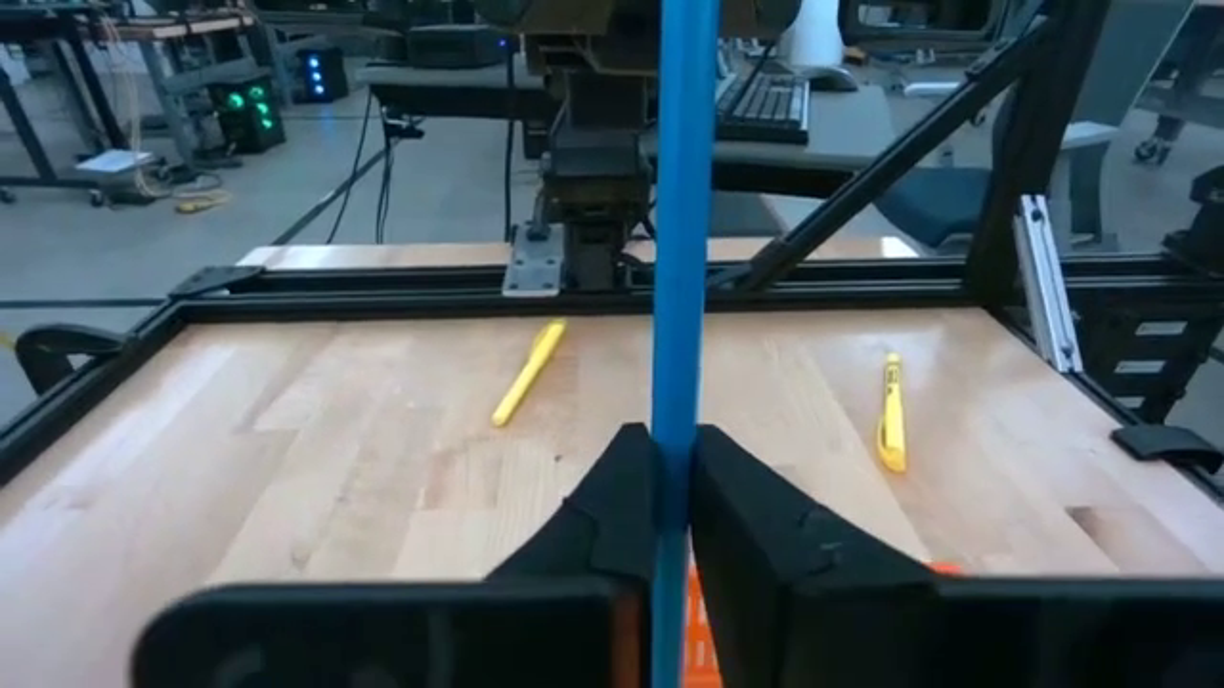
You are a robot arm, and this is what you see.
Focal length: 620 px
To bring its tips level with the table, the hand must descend 19.6 cm.
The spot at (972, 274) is 2.7 cm above the table.
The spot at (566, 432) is 0.0 cm above the table.
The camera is 27.1 cm above the table.
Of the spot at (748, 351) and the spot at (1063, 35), the spot at (1063, 35) is higher.
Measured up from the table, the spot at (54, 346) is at 2.6 cm.
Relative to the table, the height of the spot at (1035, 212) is 9.1 cm.
